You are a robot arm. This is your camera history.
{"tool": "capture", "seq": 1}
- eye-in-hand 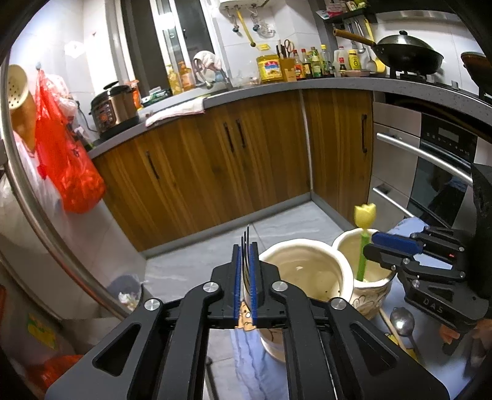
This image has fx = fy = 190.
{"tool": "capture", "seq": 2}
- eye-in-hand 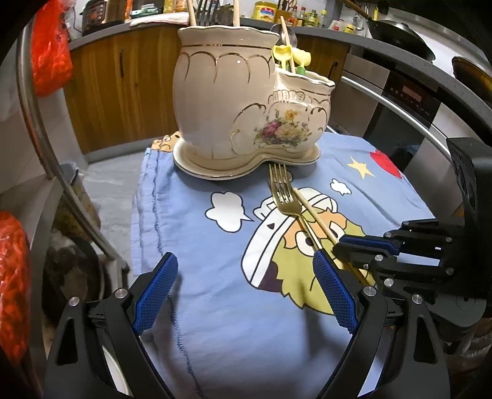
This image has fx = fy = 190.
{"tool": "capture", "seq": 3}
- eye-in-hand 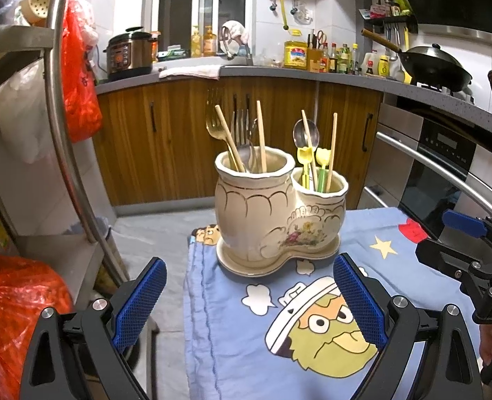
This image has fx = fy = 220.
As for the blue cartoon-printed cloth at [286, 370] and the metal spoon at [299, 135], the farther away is the metal spoon.
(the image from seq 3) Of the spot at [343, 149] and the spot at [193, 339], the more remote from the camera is the spot at [343, 149].
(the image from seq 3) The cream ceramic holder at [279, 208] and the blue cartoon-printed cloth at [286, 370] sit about 7 inches from each other.
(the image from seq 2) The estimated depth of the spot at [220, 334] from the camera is 4 inches.
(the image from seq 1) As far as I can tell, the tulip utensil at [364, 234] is 7 inches from the camera.
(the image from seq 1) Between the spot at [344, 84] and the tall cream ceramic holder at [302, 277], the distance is 27 inches.
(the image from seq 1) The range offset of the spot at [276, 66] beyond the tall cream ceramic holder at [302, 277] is 35 inches.
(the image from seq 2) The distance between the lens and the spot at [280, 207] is 7 inches.
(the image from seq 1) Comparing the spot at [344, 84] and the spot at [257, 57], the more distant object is the spot at [257, 57].
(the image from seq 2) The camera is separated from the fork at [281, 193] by 8 inches.
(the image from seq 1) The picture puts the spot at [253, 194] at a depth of 43 inches.
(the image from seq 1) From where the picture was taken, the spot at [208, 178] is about 38 inches away.
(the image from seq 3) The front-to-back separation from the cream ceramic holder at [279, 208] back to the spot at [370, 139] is 18 inches.
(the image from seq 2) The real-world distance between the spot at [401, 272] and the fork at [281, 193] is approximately 6 inches.
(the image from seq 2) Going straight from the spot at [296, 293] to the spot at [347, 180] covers 7 inches.
